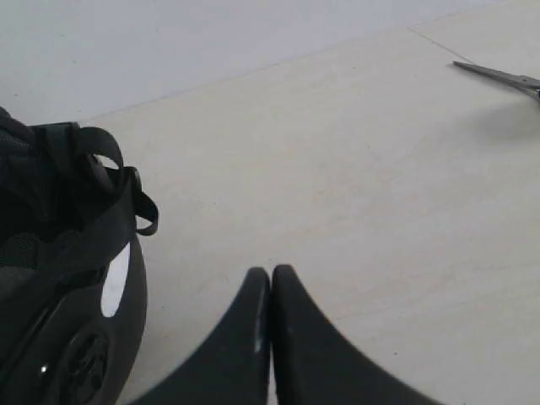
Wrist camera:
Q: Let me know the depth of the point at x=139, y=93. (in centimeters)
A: 67.2 centimeters
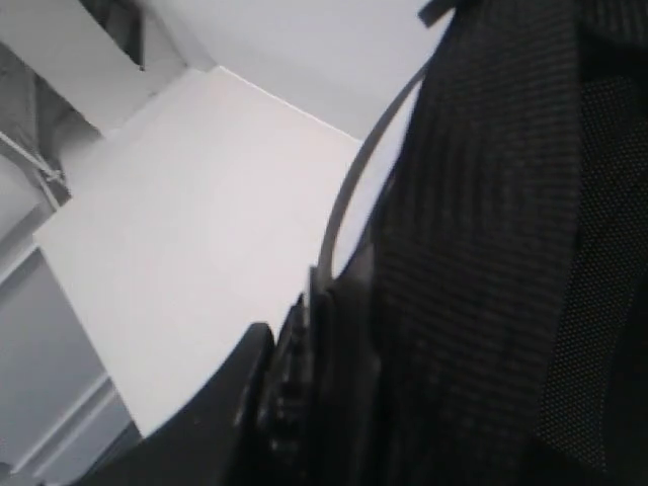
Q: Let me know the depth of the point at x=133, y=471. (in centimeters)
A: 6.2 centimeters
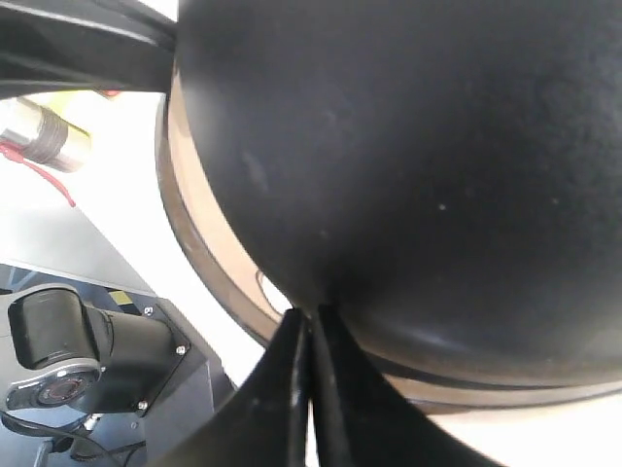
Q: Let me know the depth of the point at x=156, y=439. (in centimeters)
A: 45.1 centimeters
